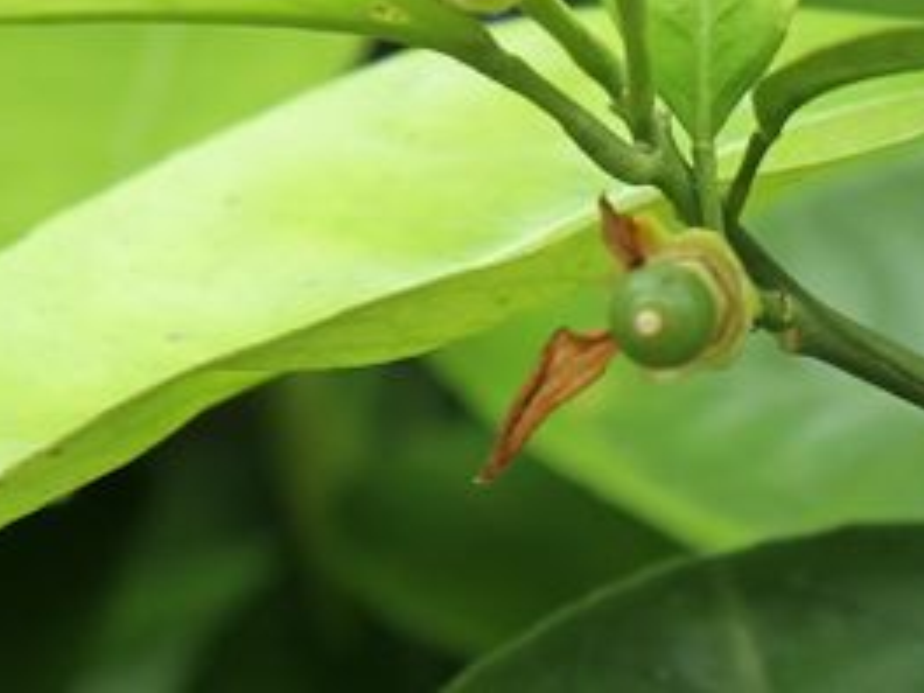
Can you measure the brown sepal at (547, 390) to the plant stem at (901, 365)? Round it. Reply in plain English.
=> That's roughly 3 cm.
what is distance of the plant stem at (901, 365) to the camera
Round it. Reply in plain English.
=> Roughly 35 cm from the viewpoint.
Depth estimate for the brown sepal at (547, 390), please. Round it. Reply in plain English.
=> That's 34 cm.
